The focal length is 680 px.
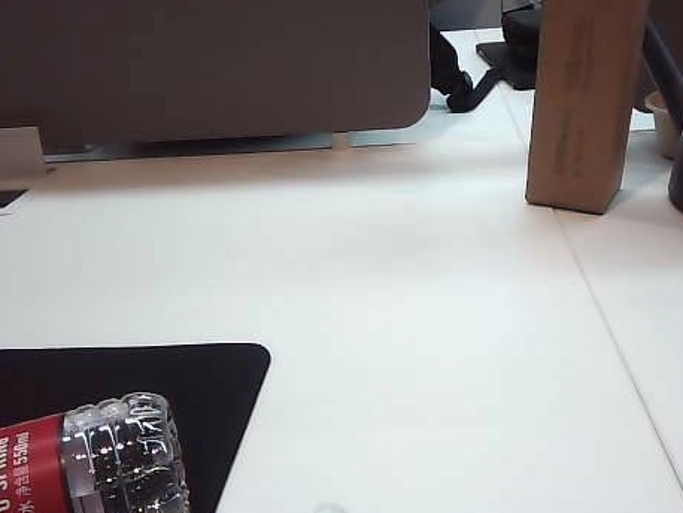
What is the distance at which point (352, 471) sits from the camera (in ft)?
1.032

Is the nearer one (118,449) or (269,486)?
(118,449)

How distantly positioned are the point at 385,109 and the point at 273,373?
1.370 feet

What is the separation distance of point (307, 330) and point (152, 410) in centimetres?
16.6

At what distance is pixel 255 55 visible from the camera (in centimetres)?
72.4

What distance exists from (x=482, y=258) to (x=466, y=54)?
73.1cm

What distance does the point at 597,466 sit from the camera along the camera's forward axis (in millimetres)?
302

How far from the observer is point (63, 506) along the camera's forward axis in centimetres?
24.7

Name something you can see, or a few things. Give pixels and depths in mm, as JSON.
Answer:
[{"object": "cardboard box", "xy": [585, 73], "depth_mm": 511}]

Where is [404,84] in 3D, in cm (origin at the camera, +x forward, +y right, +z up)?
(72.0, 6.7, 18.0)

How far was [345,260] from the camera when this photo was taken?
514 millimetres

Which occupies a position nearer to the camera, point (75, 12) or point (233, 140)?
point (75, 12)

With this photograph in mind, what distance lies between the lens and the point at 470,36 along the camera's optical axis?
4.143ft

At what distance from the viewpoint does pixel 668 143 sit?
0.639m

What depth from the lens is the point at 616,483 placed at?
0.290 meters

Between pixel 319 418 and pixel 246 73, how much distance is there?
0.479 metres

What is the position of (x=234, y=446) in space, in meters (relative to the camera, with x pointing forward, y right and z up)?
(0.337, -0.053, -0.095)

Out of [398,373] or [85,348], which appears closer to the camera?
[398,373]
